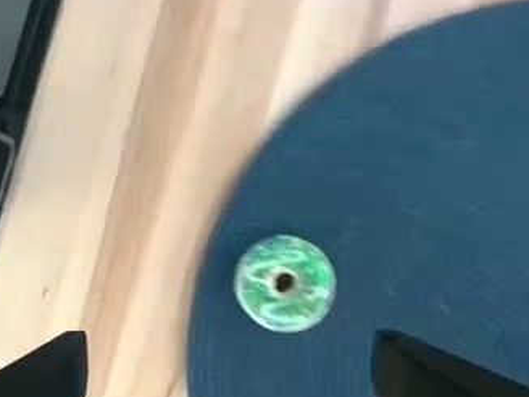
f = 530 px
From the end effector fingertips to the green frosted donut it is 7in.
